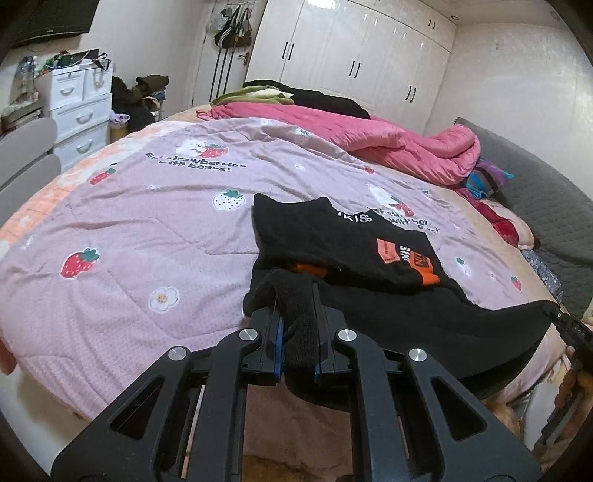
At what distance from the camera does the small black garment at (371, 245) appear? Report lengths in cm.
40.8 centimeters

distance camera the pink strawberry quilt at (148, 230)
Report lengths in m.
0.292 meters

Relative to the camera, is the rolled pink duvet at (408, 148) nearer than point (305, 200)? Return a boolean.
false

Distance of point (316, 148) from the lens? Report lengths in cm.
78.2 centimeters

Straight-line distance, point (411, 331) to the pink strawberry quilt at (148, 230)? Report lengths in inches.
15.7 inches

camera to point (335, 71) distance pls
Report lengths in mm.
2107 millimeters

